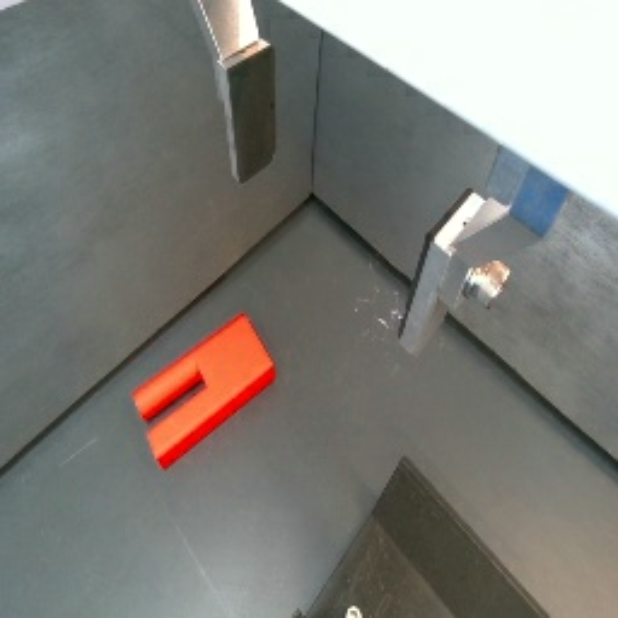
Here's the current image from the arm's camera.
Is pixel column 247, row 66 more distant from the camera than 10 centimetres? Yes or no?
yes
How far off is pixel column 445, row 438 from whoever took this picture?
roughly 29.4 centimetres
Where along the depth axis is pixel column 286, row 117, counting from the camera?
roughly 38.5 centimetres
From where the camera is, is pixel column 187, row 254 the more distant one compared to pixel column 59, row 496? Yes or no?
yes
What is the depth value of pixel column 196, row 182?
roughly 34.2 centimetres
